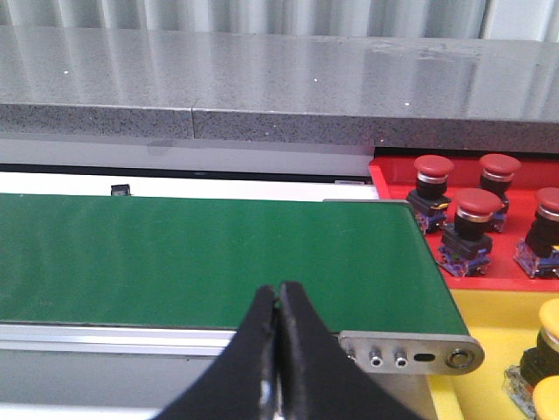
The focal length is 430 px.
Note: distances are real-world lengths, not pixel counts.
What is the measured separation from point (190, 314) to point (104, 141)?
367 millimetres

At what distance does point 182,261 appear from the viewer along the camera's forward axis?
0.981 feet

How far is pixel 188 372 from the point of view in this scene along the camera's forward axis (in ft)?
0.85

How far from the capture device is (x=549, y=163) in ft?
1.69

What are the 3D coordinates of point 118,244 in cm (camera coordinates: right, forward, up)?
(-11.6, 31.6, -3.3)

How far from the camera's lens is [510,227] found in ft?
1.52

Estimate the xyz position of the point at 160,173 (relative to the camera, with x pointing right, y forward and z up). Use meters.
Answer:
(-0.154, 0.571, 0.035)

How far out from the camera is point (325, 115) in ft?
1.64

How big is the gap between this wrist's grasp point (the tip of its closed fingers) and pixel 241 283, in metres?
0.17

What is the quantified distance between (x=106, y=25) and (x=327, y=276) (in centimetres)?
109.3

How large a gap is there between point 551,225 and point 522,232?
0.09 m

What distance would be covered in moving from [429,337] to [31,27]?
1135mm

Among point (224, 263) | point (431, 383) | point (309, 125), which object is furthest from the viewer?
point (309, 125)

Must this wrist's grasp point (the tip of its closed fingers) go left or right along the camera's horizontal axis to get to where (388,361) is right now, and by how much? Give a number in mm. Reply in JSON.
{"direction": "right", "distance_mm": 59}

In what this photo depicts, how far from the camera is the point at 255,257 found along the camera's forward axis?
30.4cm

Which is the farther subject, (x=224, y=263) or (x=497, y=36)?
(x=497, y=36)

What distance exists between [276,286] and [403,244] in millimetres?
105

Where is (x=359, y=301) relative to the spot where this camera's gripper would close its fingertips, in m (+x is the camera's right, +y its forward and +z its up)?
(0.048, 0.149, -0.031)

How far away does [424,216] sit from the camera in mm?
435

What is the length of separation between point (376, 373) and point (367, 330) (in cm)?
2.8

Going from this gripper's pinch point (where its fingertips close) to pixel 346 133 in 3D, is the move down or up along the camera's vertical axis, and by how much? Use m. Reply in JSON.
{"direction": "up", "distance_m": 0.110}

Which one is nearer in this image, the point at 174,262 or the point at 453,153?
the point at 174,262

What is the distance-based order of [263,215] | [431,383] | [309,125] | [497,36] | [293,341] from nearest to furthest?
[293,341] < [431,383] < [263,215] < [309,125] < [497,36]

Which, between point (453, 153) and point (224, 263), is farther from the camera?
point (453, 153)

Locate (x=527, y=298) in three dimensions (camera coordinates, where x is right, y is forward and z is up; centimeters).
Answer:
(19.2, 33.1, -7.5)

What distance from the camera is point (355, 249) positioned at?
0.31 m

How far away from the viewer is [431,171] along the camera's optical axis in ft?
1.36
